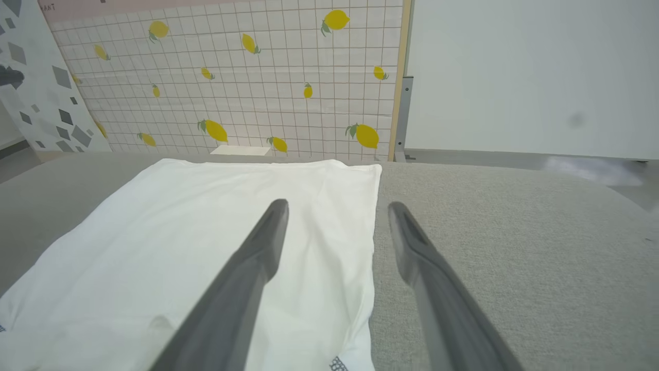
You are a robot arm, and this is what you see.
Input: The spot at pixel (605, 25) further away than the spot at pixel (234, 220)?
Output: yes
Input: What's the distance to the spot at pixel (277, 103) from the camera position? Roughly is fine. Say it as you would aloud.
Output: eighty-eight centimetres
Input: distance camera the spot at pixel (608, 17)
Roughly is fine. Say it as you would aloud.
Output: seventy-one centimetres
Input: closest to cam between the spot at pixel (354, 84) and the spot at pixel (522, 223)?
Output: the spot at pixel (522, 223)
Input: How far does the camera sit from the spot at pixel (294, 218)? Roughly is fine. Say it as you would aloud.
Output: twenty-nine centimetres
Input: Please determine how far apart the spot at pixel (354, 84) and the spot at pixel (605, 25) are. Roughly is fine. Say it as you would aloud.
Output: seventy-eight centimetres
